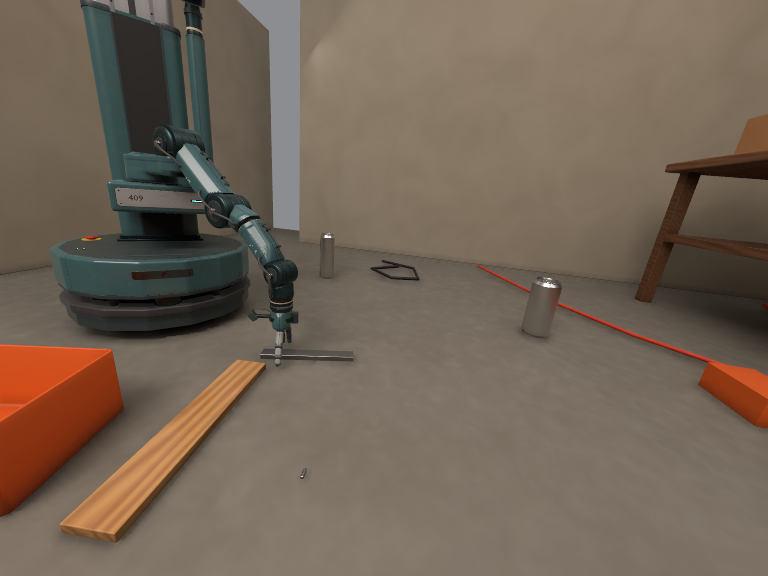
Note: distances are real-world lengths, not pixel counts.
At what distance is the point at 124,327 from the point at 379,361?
0.73 m

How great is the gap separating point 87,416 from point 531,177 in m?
2.48

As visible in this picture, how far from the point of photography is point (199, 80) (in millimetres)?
974

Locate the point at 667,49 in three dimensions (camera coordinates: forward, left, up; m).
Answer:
(1.807, -1.722, 1.449)

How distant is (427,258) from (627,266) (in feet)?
4.78

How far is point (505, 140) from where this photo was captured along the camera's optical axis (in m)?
2.10

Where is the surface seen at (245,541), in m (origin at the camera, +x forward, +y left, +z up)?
(0.411, 0.192, -0.351)

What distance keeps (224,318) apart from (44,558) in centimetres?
73.5

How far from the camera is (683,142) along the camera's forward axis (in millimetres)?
1920

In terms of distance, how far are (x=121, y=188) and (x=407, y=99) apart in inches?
75.92

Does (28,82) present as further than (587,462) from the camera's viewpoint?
Yes

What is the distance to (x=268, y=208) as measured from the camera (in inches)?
123.71

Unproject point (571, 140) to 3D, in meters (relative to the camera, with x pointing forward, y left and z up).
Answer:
(2.027, -1.278, 1.005)

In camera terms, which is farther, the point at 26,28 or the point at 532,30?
the point at 532,30

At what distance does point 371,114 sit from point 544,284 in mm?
1831

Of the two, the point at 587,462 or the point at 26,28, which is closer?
the point at 587,462

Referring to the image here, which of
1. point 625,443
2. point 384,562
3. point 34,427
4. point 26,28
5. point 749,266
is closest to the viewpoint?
point 384,562

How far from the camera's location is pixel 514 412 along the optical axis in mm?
718

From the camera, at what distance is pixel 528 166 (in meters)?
2.12

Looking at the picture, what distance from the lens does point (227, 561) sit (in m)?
0.39

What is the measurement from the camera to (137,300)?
0.86 metres

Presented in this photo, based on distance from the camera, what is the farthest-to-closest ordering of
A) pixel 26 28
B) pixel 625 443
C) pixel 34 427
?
pixel 26 28, pixel 625 443, pixel 34 427

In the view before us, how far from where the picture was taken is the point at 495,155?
2.14 metres
